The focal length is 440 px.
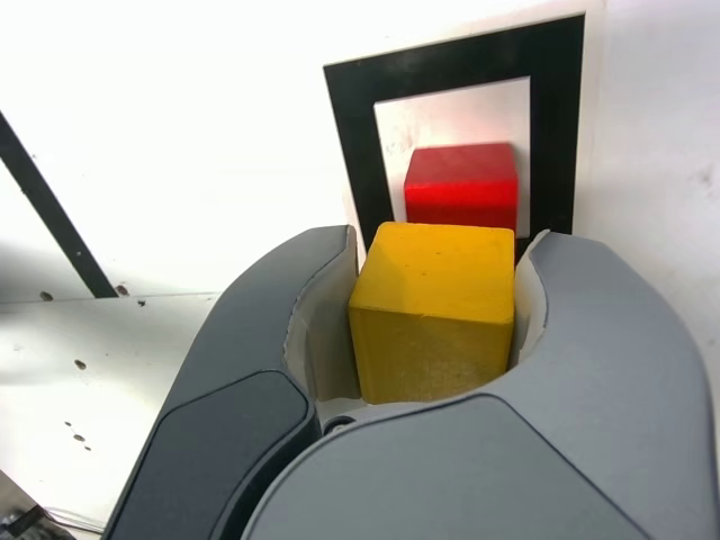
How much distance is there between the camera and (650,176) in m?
0.178

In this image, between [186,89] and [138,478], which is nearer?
[138,478]

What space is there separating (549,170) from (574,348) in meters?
0.135

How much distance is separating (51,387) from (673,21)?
1.510 ft

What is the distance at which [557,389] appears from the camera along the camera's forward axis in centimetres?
6.4

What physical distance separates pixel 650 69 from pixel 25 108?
27.8 cm

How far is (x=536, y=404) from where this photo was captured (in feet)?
0.203

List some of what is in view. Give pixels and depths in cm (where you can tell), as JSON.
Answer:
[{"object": "red cube", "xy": [461, 186], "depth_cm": 15.4}, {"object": "yellow cube", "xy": [433, 309]}]

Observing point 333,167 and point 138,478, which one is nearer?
point 138,478

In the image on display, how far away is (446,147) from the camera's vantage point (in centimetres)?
18.5

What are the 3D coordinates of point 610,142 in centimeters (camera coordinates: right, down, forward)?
(10.1, -5.1, 17.4)

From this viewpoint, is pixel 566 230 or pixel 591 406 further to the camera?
pixel 566 230

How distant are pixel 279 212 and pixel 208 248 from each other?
0.170 ft

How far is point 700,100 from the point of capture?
0.160 meters

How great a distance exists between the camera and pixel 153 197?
23.2cm

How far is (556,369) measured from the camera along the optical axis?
6.7 cm

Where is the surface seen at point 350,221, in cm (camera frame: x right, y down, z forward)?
(-0.3, -2.5, 21.7)

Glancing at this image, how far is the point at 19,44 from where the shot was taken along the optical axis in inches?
7.81
